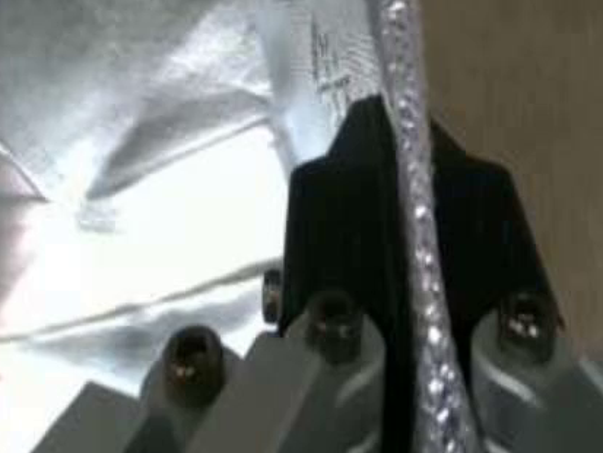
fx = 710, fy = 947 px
how far apart the spot at (523,56) and the spot at (505,292)
[inches] Number only. -> 18.3
Range to the spot at (505,292) (inches)? Number only. -> 3.9
Does the spot at (342,272) appear closer to the camera than the spot at (557,124) in this picture? -> Yep
Checking: how far is the spot at (507,25) from my camera right now (inches)? Number only. -> 21.4
Is it the spot at (599,122) or the spot at (467,294) that's closer to the camera? -> spot at (467,294)
Between the spot at (507,25) and the spot at (342,272), how far is it (inches)? Number only. -> 19.0
